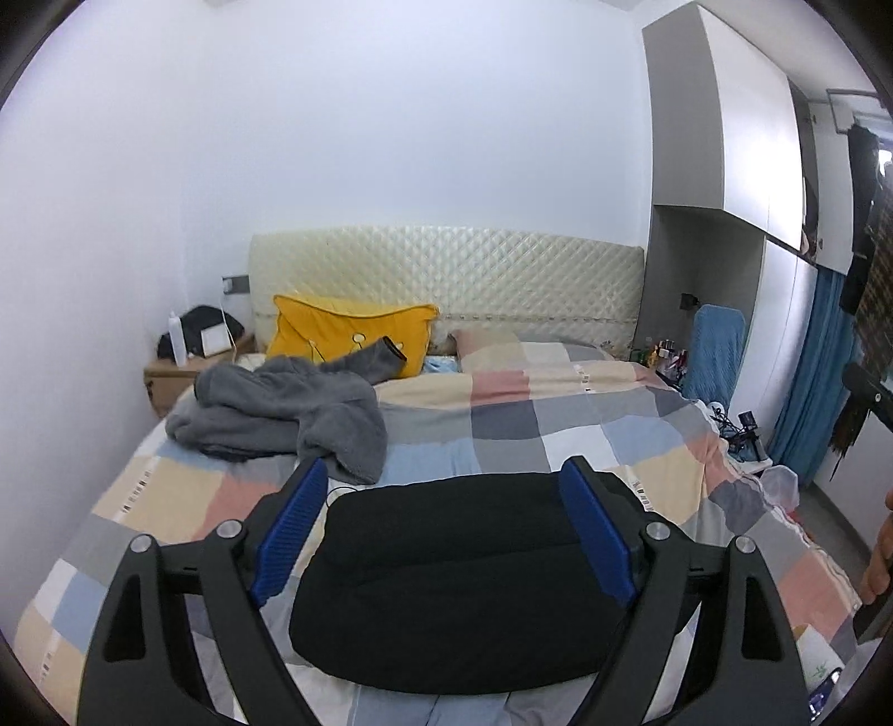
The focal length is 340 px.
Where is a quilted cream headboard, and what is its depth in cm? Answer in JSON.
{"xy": [578, 288], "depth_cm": 133.9}
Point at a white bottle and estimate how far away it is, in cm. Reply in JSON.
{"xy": [174, 326], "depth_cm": 101.5}
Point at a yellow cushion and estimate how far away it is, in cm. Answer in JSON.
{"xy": [317, 329], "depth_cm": 120.2}
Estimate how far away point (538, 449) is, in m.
0.792
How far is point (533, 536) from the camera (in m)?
0.373
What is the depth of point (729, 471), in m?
0.632
